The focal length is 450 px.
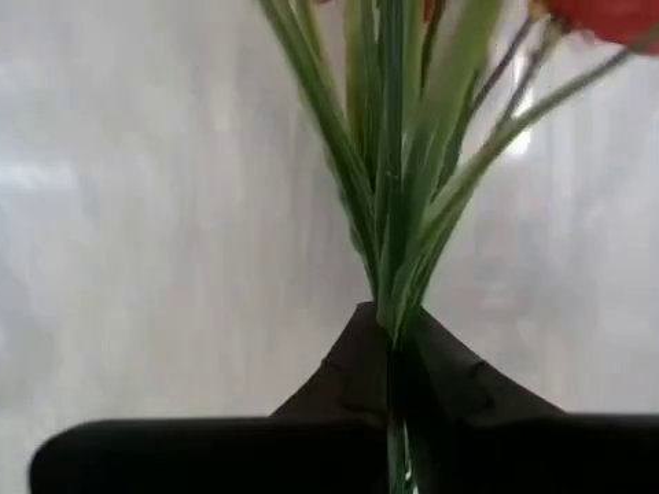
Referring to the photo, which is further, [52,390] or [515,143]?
[52,390]

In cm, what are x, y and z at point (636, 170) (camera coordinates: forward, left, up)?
(11.9, -8.5, 2.1)

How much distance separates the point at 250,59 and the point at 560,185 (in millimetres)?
93

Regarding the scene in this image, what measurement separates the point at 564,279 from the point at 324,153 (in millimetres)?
78

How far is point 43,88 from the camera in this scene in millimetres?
127

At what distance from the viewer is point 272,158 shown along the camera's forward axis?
0.414ft

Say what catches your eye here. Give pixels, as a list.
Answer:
- blossoms [629, 17]

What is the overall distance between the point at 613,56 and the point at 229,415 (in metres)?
0.15

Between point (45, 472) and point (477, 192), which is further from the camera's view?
point (477, 192)

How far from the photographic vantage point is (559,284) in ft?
0.41

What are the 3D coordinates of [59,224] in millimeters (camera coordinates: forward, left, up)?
(134, 80, 7)

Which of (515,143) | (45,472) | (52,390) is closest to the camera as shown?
(45,472)

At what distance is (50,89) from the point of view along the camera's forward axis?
0.13 metres

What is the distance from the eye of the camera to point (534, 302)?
128mm

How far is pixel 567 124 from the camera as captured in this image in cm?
11.8

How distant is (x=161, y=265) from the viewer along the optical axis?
0.13m

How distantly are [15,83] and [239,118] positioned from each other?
0.06 meters

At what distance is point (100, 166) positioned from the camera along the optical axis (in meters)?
0.13
